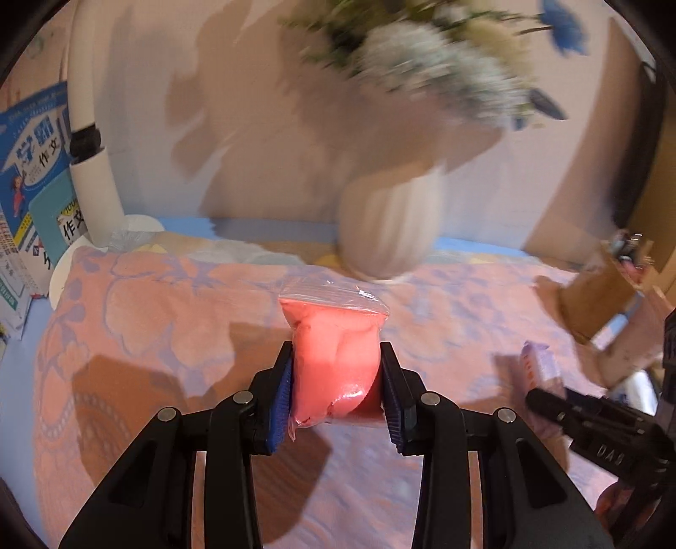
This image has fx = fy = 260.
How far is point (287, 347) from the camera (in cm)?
10.6
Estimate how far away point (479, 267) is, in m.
0.28
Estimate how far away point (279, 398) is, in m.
0.08
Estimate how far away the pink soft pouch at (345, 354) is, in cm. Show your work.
Actual size: about 3.5 cm
Endpoints: (293, 358), (380, 352)
Size in pixels = sqrt((380 - 293)^2 + (358 - 352)^2) = 87 px
Distance = focal length * actual size / size in pixels = 260 * 3.5 / 87 = 10.5 cm
